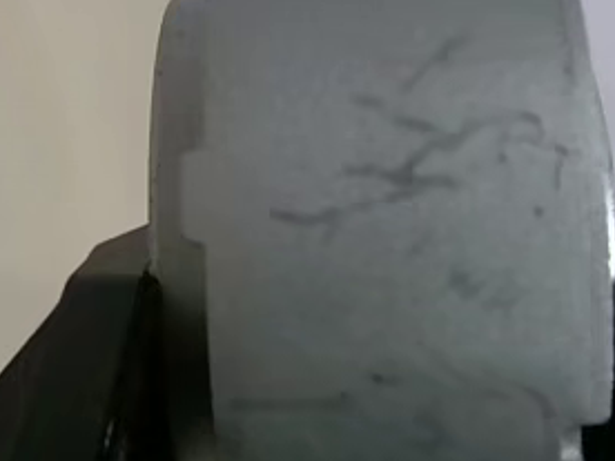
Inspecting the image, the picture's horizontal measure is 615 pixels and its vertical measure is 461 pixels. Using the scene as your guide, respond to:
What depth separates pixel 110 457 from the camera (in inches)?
2.52

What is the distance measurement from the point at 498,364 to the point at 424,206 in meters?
0.013

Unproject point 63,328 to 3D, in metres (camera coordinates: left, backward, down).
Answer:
(0.020, -0.074, 0.008)

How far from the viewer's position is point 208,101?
7.1cm

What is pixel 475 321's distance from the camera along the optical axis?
0.067 metres

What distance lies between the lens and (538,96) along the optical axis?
71mm

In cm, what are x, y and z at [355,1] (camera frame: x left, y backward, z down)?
(-0.4, -7.4, -1.9)

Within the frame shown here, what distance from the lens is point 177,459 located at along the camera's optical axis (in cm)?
8.3

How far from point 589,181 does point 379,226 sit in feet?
0.055

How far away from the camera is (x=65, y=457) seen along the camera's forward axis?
0.062 meters

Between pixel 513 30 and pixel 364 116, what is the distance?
0.015 m

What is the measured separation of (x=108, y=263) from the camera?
8.4 centimetres

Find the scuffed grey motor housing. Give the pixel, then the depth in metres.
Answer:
[393,234], 0.067 metres

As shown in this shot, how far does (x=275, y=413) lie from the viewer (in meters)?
0.067
